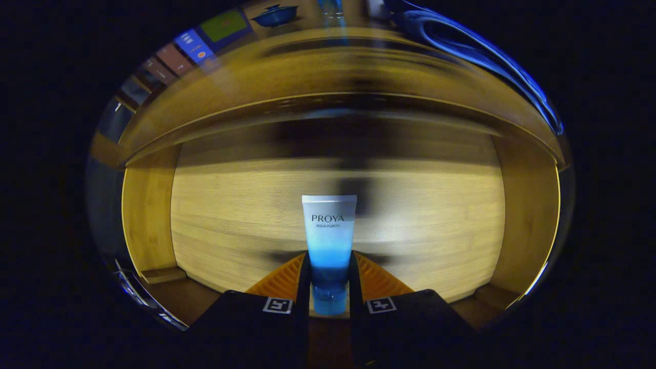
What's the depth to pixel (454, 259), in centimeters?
11.9 cm
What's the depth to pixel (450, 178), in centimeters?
11.4 cm
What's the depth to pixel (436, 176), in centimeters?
11.6 cm
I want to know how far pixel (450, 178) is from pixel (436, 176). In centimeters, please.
1.4 cm
